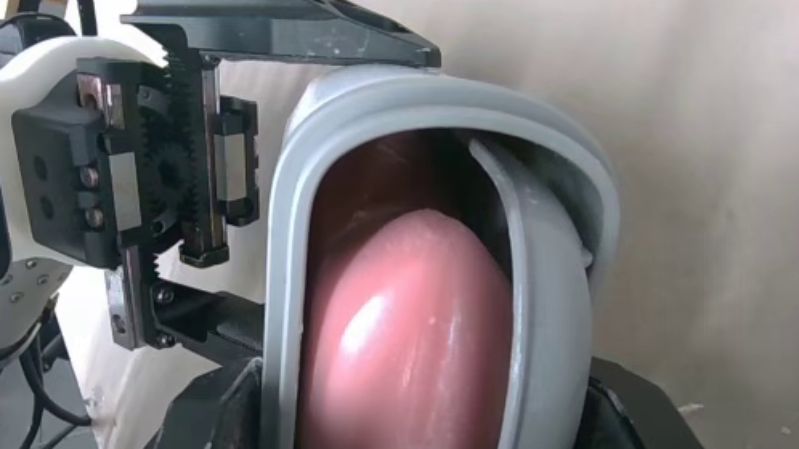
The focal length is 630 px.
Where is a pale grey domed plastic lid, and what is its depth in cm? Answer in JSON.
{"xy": [554, 180], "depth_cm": 8.1}
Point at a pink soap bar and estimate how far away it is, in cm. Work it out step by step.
Pixel: (411, 300)
Endpoints: (302, 375), (505, 392)
Size in pixels = sqrt((505 - 302)^2 + (392 - 375)^2) = 204 px
Actual size ≈ 2.4 cm
Distance = focal length * actual size / size in pixels = 630 * 2.4 / 204 = 7.4 cm
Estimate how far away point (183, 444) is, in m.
0.067
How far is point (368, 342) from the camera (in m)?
0.069
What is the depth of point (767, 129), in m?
0.112
